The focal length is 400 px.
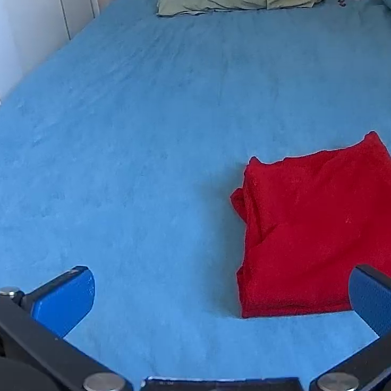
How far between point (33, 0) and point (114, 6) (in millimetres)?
372

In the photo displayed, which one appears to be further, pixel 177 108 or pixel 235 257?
pixel 177 108

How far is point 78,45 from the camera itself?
3.882 ft

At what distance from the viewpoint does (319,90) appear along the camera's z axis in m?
0.762

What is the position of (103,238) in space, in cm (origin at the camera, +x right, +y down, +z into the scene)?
(-12.1, 5.7, 50.7)

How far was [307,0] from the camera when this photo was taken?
1276 mm

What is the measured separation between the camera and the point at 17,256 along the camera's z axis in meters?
0.499

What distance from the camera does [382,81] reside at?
2.504 ft

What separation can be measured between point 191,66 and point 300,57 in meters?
0.273

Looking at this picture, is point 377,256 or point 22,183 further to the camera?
point 22,183

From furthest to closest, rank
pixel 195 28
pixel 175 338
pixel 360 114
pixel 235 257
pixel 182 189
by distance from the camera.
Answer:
pixel 195 28 > pixel 360 114 > pixel 182 189 > pixel 235 257 > pixel 175 338

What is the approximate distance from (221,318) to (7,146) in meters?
0.578

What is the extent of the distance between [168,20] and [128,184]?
37.36 inches

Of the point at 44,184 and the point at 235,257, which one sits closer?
the point at 235,257

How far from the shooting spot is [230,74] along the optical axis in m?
0.878

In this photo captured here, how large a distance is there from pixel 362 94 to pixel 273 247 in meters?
0.466

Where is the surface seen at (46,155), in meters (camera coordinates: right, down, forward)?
(-0.277, -0.072, 0.693)

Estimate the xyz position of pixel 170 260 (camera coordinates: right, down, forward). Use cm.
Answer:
(-3.0, 7.7, 46.6)

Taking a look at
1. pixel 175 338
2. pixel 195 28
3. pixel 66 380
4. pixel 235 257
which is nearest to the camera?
pixel 66 380

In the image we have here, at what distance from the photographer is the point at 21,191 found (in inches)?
24.21

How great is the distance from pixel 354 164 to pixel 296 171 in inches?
3.32

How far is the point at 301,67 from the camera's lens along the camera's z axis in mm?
867

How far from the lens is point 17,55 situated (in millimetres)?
1229
